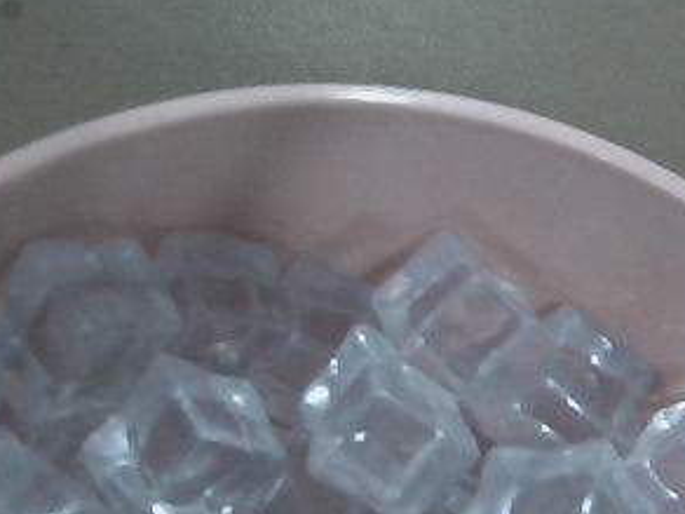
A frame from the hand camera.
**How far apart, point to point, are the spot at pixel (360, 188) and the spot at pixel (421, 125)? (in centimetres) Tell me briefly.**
It comes to 2.1 centimetres.

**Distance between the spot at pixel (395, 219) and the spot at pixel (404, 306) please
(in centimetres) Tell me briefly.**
Around 1.5 centimetres, point to point.

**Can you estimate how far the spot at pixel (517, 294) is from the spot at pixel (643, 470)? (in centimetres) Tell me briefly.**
approx 3.7 centimetres

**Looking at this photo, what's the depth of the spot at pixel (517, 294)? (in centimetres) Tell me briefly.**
About 19.2 centimetres from the camera.

